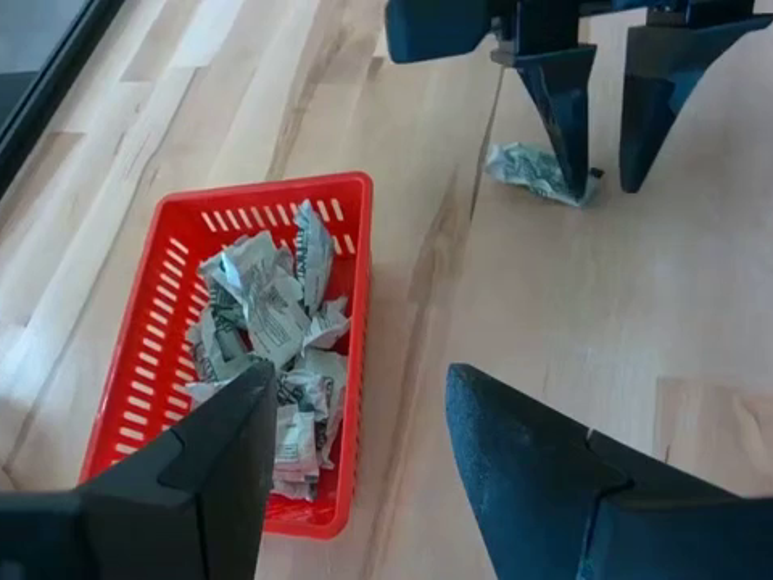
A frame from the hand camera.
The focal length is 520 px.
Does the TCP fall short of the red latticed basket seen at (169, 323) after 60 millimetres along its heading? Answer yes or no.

yes

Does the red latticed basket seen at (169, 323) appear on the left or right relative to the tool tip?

I'd say left.

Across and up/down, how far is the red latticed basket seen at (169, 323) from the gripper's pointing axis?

You'd move 83 millimetres to the left and 46 millimetres down.

